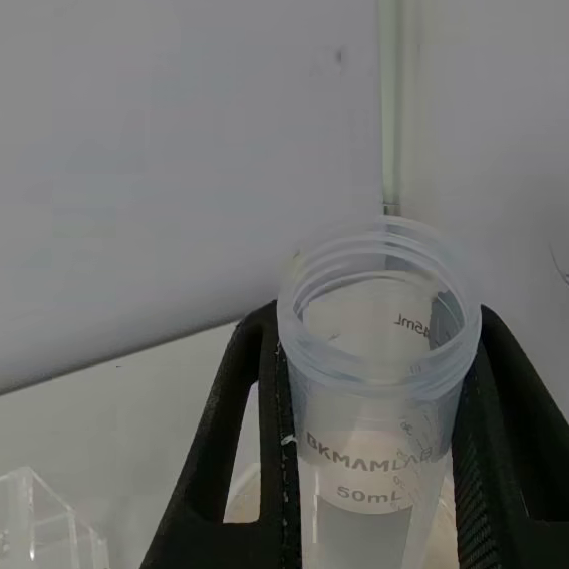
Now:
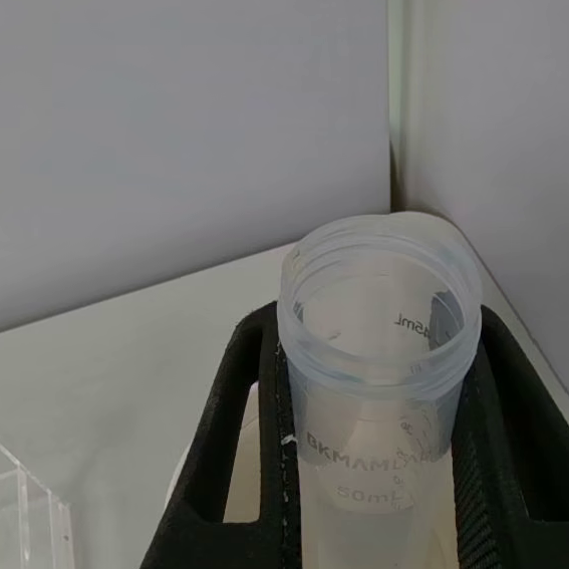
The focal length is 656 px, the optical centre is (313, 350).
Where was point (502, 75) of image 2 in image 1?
[476, 165]
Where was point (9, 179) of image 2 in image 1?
[53, 255]
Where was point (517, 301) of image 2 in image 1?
hidden
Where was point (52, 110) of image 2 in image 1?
[91, 198]
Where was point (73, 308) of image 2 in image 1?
[106, 359]
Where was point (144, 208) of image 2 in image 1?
[168, 272]
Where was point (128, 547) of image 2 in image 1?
out of view
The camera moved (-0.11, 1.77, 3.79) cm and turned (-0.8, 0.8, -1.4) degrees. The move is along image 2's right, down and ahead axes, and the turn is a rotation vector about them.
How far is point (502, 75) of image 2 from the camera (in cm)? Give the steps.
In image 1: (476, 165)
Lens distortion: small
Corrected for the turn = (476, 165) rotated by (0.8, -0.8, 1.4) degrees = (472, 160)
Shift in y = 160 - 75 = 85 px
Pixels from centre = 160 - 350 = -190 px
Depth = (focal length * move down - pixels from centre * move ahead) / shift = (656 * 1.77 - (-190) * 3.79) / 85 = (1161.12 - (-720.1)) / 85 = 1881.22 / 85 = 22.1 cm
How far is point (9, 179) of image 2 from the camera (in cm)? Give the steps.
In image 1: (53, 255)
Lens distortion: small
Corrected for the turn = (53, 255) rotated by (0.8, -0.8, 1.4) degrees = (44, 239)
Shift in y = 239 - 179 = 60 px
Pixels from centre = 239 - 350 = -111 px
Depth = (focal length * move down - pixels from centre * move ahead) / shift = (656 * 1.77 - (-111) * 3.79) / 60 = (1161.12 - (-420.69)) / 60 = 1581.81 / 60 = 26.4 cm
